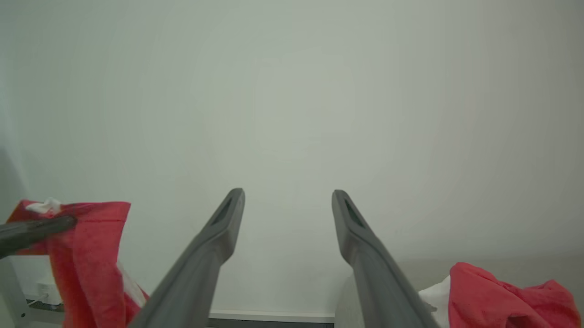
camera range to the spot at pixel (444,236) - 59.7 cm
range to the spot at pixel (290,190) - 62.0 cm
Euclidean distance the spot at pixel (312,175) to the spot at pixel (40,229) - 50.9 cm
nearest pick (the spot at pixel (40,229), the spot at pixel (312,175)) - the spot at pixel (40,229)
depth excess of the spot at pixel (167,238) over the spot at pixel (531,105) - 21.1 cm
